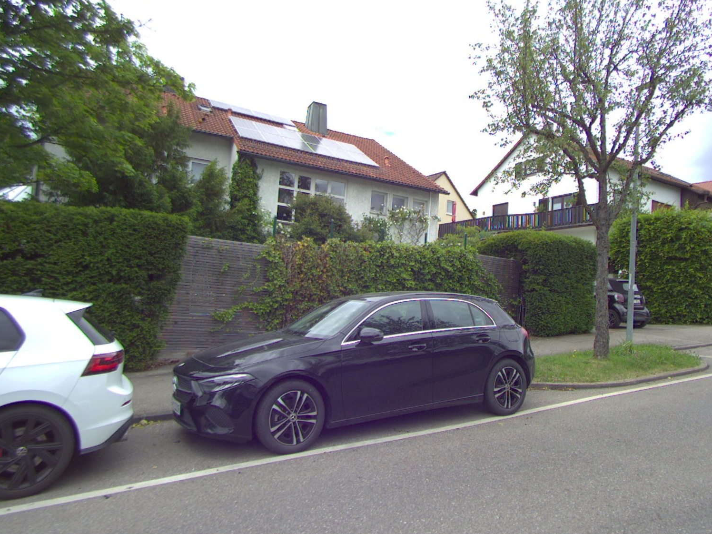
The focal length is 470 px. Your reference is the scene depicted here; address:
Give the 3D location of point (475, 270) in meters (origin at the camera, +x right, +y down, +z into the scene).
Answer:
(3.07, 0.08, 11.97)

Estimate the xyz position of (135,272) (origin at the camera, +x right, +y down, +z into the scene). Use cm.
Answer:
(-350, 9, 749)

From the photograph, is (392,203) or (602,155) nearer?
(602,155)

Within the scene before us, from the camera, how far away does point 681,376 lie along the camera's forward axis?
7.34 m

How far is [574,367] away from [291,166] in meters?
12.8

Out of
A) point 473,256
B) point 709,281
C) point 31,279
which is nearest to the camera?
point 31,279

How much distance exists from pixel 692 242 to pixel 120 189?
63.8 ft

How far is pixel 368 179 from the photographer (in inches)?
754

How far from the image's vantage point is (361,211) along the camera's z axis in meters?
18.9

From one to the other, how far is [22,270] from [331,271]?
5348mm

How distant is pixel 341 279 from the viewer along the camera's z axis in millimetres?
10134

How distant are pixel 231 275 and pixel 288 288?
3.81 ft

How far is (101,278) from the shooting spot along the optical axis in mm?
7265

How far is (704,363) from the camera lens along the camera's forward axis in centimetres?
855

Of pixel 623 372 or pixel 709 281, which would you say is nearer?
pixel 623 372

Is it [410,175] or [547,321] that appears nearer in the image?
[547,321]

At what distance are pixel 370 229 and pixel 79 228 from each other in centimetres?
1213

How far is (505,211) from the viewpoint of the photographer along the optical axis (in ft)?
94.7

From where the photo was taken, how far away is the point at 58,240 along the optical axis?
6.93m

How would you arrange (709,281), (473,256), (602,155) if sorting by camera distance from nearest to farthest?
(602,155)
(473,256)
(709,281)

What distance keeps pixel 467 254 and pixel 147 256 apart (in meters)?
7.35

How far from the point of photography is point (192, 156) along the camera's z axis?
1783cm

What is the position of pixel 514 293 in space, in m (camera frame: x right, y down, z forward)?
(4.34, 0.70, 12.81)
